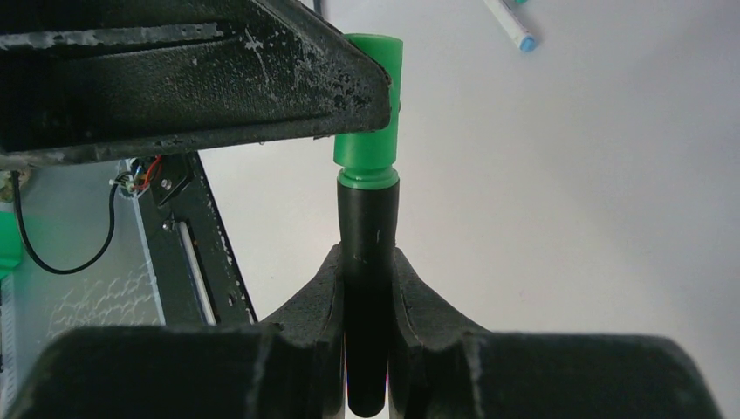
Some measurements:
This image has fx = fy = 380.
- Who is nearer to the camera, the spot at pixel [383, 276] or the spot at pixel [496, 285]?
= spot at pixel [383, 276]
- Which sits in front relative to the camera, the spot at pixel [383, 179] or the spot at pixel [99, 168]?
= spot at pixel [383, 179]
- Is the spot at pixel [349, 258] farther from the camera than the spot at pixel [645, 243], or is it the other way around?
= spot at pixel [645, 243]
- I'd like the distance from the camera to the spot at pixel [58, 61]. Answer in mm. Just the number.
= 76
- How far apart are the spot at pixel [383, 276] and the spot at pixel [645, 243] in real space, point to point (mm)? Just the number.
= 225
